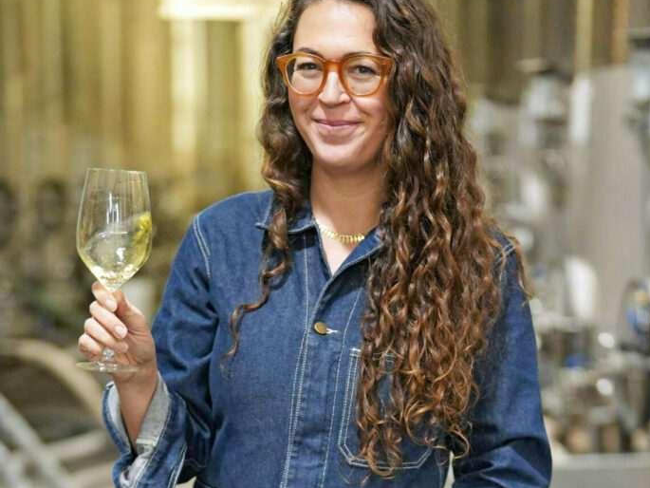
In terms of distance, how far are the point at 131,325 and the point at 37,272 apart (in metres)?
4.01

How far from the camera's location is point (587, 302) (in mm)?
4210

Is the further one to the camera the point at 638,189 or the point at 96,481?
the point at 96,481

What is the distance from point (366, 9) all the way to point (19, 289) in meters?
3.82

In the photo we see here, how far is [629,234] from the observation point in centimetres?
376

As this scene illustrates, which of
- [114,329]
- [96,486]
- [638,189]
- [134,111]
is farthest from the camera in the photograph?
[134,111]

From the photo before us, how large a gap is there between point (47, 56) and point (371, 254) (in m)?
4.22

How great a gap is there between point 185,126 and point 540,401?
5.56 meters

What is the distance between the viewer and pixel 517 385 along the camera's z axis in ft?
4.70

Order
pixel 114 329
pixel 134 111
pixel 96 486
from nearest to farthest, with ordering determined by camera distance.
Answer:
pixel 114 329, pixel 96 486, pixel 134 111

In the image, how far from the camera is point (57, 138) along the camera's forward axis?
5498 mm

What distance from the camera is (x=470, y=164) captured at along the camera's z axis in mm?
1497

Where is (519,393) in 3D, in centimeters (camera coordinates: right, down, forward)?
(25, 19, 143)

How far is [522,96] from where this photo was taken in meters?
4.97

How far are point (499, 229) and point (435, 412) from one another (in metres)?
0.28

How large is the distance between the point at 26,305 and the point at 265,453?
3.78 m

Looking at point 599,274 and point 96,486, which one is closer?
point 599,274

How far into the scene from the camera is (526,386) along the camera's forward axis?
1436 mm

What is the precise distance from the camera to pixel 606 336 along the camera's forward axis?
3869mm

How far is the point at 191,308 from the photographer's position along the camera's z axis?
150 cm

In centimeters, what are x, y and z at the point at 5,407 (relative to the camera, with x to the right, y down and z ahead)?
(-119, 61, 419)

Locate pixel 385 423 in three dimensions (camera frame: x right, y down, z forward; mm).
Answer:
(75, 222, 1397)

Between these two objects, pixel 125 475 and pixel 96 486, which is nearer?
pixel 125 475
